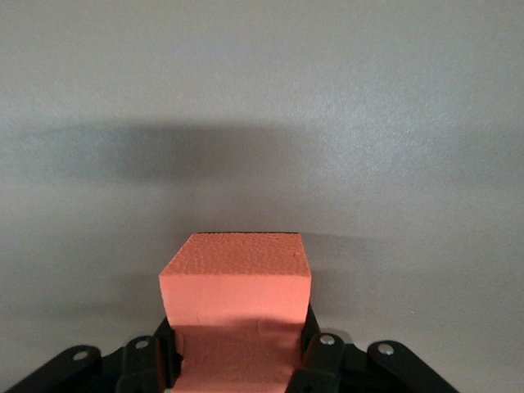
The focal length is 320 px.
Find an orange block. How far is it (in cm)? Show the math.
Pixel: (235, 288)
Opposite edges: (166, 313), (305, 313)
Apparent size = 305 − 166 = 139 px
Real size ≈ 5.6 cm
Depth = focal length × real size / apparent size = 320 × 5.6 / 139 = 12.9 cm
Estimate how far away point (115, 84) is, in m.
0.167
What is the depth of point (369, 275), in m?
0.178
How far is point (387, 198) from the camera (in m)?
0.171
